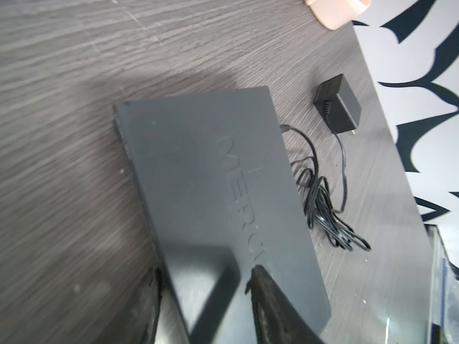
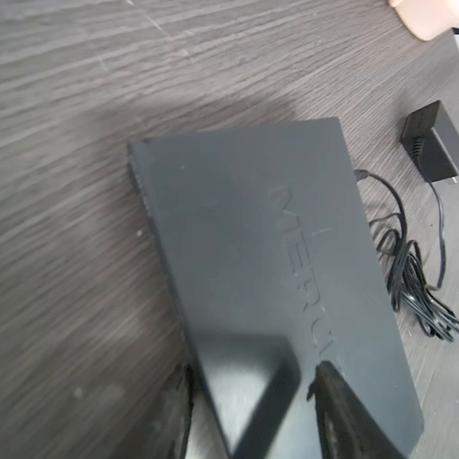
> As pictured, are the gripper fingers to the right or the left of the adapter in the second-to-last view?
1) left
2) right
1
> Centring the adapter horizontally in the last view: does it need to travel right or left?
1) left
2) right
1
